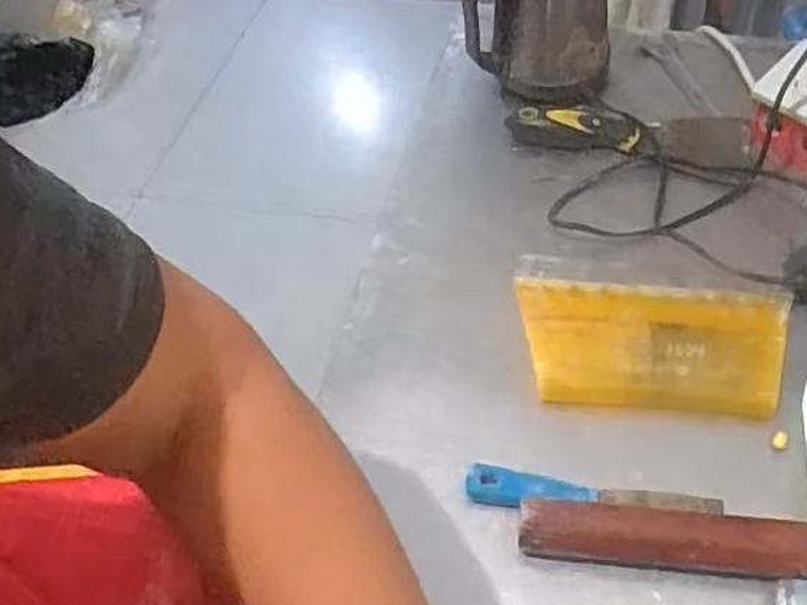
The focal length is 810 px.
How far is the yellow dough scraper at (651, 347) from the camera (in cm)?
53.7
